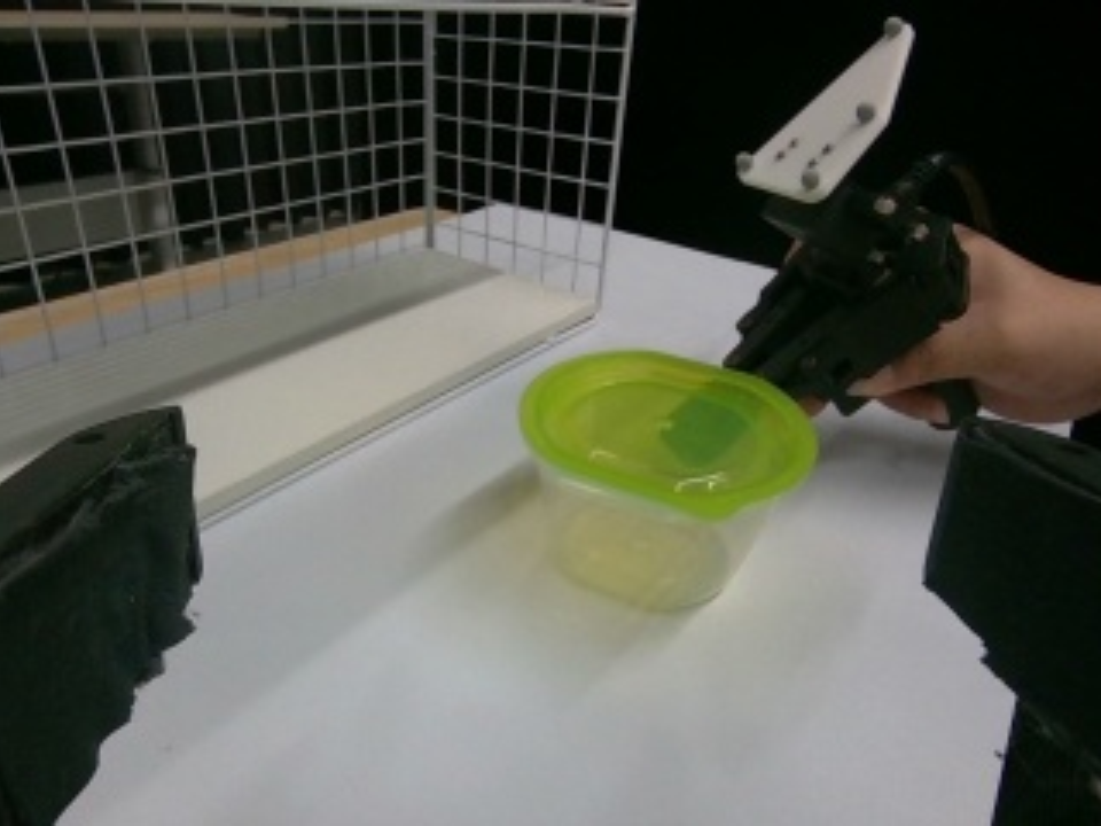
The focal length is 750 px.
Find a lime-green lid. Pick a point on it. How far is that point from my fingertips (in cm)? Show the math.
Where the fingertips would meet: at (555, 463), depth ≈ 11.4 cm
Lime-green lid: at (655, 425), depth ≈ 28.5 cm
Forward = object depth − fingertip depth = 28.5 − 11.4 = 17.1 cm
Right of the fingertips ≈ 5.3 cm
Down from the fingertips ≈ -0.3 cm
Total distance = √(forward² + right² + down²) = √(17.1² + 5.3² + (-0.3)²) = 17.9 cm
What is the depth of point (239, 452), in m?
0.32
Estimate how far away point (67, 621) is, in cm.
6.5
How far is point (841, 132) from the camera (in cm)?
27.2
